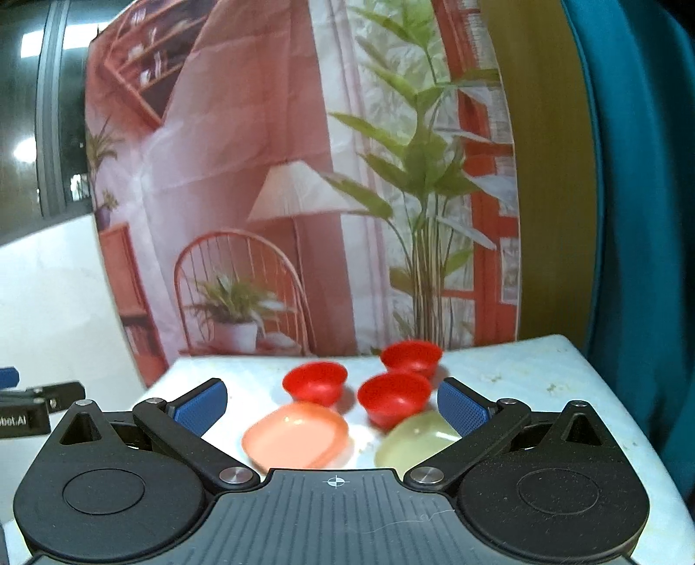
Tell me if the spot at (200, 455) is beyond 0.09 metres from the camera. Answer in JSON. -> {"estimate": false}
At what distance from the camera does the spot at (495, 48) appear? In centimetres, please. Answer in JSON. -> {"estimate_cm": 47.1}
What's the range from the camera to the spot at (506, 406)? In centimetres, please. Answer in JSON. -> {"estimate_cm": 8.3}
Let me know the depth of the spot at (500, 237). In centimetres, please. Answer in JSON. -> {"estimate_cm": 62.5}
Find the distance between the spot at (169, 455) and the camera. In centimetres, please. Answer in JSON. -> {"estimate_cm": 6.4}
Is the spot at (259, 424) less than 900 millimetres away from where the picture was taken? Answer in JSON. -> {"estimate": true}
